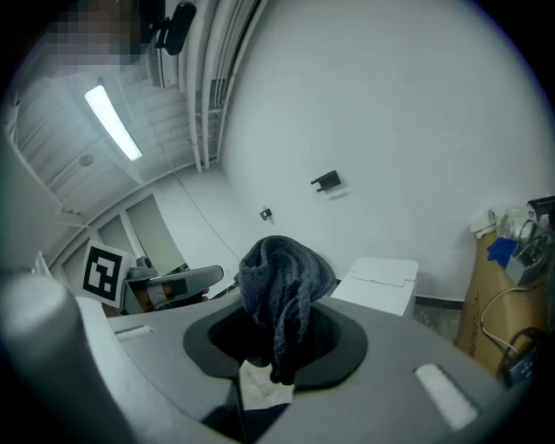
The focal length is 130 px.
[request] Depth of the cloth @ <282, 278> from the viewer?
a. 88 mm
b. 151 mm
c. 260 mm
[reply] a. 88 mm
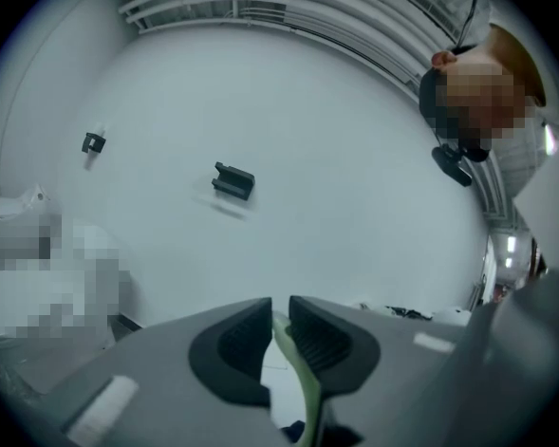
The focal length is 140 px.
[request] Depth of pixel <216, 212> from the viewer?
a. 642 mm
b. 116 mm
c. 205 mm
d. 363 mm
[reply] a. 642 mm
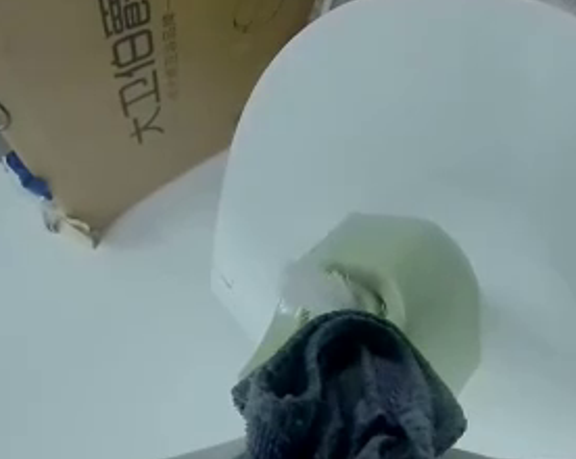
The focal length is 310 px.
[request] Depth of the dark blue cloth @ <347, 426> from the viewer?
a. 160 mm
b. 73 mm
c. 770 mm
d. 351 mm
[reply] b. 73 mm
